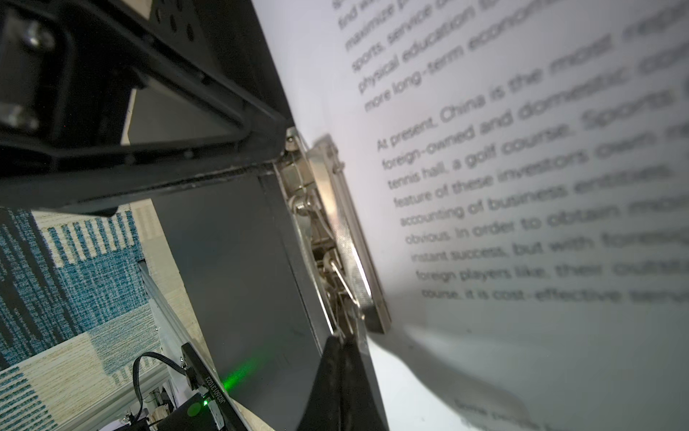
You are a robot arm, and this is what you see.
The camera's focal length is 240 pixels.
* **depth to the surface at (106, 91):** 7.8 cm
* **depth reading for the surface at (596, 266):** 5.3 cm
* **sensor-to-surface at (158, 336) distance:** 57.6 cm
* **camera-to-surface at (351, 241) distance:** 9.3 cm
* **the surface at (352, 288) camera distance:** 10.1 cm
